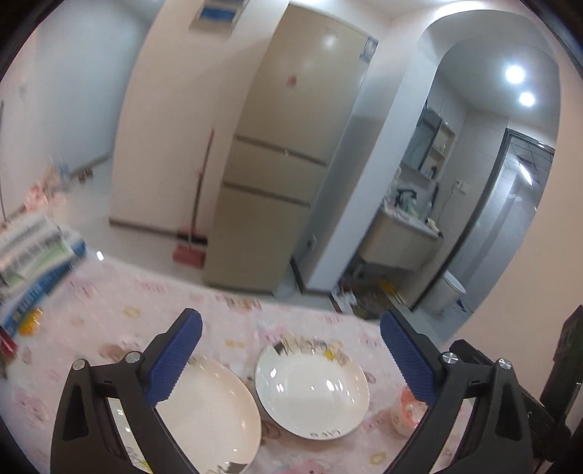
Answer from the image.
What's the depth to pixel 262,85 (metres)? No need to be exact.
0.85

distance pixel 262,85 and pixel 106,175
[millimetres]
2699

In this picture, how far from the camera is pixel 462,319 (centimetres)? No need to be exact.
238

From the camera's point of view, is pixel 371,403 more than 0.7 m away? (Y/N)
N

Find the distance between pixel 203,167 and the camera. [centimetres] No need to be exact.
126

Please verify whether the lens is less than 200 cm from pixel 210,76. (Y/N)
Y

